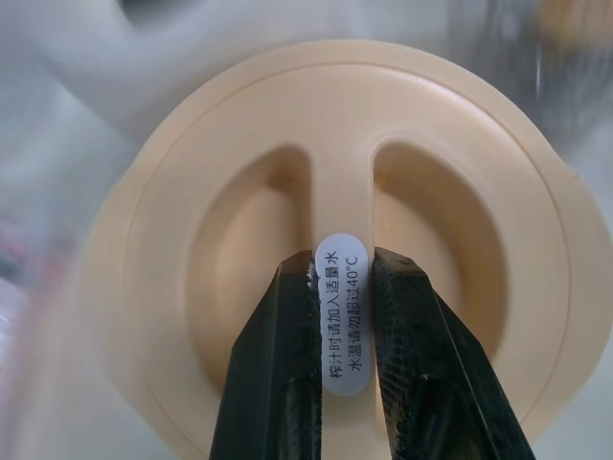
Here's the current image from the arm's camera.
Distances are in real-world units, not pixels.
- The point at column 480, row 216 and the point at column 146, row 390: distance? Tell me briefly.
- It comes to 4.1 inches.
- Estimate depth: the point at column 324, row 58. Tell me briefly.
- It's 4.2 inches away.
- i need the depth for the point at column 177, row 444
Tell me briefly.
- Somewhere near 4.1 inches.
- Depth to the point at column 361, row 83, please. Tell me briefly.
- The point at column 361, row 83 sits about 4.2 inches away.
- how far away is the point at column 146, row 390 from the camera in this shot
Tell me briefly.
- Estimated at 3.9 inches.
